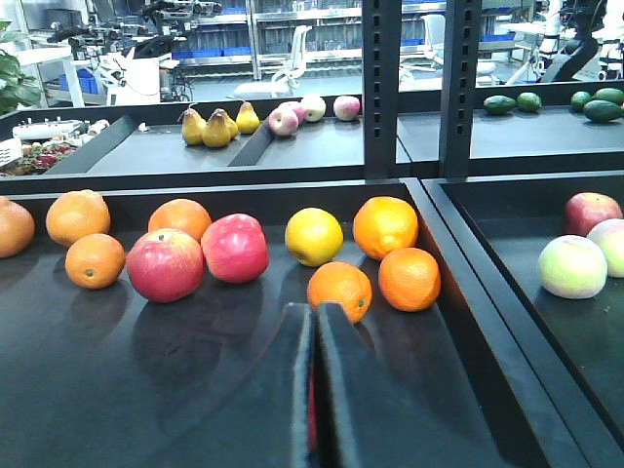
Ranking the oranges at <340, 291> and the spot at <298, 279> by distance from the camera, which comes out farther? spot at <298, 279>
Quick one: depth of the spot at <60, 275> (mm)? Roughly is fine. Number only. 717
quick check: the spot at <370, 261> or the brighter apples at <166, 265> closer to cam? brighter apples at <166, 265>
